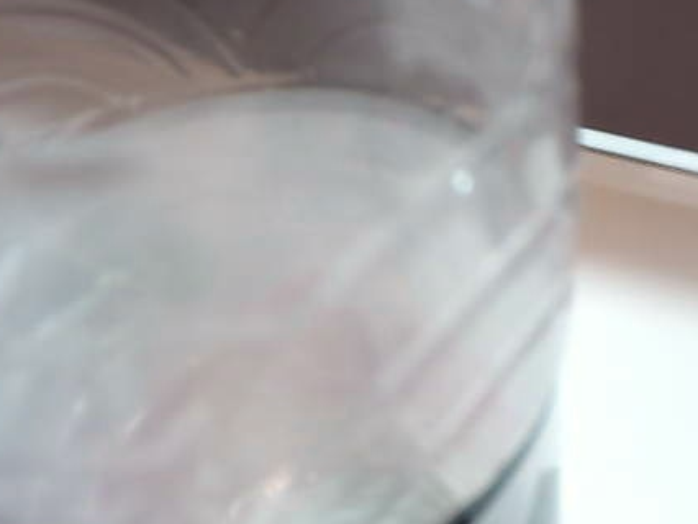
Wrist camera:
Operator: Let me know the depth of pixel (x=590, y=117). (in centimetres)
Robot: 43.5
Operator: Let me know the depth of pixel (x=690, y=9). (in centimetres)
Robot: 36.6
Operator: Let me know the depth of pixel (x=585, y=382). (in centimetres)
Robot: 34.4
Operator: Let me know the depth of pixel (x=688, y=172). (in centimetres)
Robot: 46.0
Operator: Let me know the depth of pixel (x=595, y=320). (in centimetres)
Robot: 37.2
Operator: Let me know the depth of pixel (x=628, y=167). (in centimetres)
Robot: 46.1
